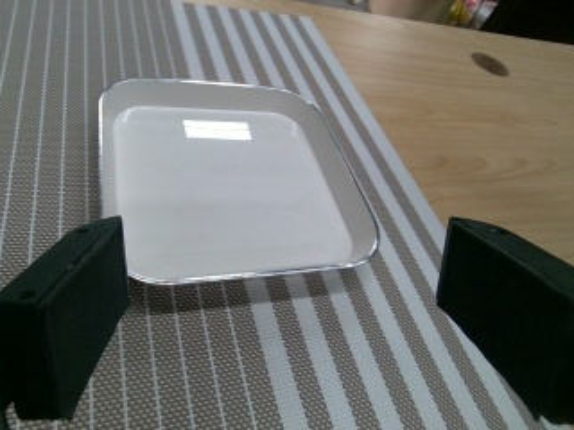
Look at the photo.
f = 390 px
What distance separates the surface at (103,300) from the camera in mm? Just the number.
Answer: 80
What's the front-to-back distance from the surface at (60,189) to the surface at (200,163), relative to the camera in mm? Just the number.
Answer: 43
Please verify whether the lens is less than 500 mm from the surface at (174,72). Write 1 for yes and 0 for no.
Answer: 1
